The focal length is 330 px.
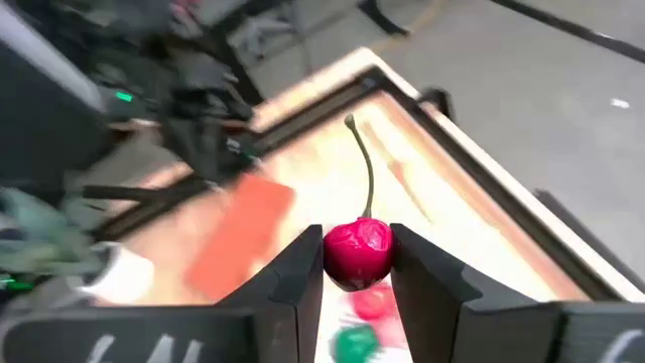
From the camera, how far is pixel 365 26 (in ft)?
8.72

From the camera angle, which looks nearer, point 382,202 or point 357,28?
point 382,202

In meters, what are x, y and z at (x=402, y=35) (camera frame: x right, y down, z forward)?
(0.541, -1.077, 2.393)

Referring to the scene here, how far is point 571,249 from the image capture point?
39.1 cm

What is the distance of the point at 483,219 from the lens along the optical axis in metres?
0.46

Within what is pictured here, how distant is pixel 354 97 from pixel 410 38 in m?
1.89

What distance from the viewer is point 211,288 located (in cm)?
54.3

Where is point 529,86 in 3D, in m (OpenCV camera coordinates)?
(1.045, -0.502, 1.693)

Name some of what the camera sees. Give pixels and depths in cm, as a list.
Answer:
- orange flat rectangle (240, 235): 59.4 cm
- red cherry (357, 251): 9.0 cm
- pale wooden counter (333, 187): 59.5 cm

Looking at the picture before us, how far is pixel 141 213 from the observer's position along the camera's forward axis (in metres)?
0.73

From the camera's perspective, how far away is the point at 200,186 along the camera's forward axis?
2.335 ft

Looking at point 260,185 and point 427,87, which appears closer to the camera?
point 260,185

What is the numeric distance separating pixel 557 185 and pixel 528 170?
0.411 feet

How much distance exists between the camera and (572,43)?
1763 mm

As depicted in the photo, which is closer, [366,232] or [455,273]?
[455,273]

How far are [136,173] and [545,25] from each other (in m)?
2.92

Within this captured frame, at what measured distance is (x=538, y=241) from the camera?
0.41 m

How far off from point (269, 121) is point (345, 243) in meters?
0.72
